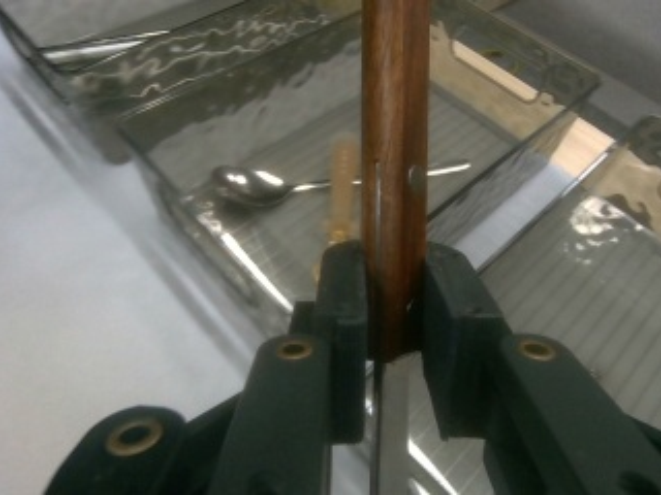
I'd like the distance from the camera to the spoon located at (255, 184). Close to 291 mm.
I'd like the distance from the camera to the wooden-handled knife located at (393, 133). Close to 77 mm.
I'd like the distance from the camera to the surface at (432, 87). Close to 384 mm.
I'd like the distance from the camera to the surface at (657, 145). Close to 274 mm.
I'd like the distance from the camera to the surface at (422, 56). Close to 77 mm.
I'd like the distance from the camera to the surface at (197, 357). Close to 249 mm.
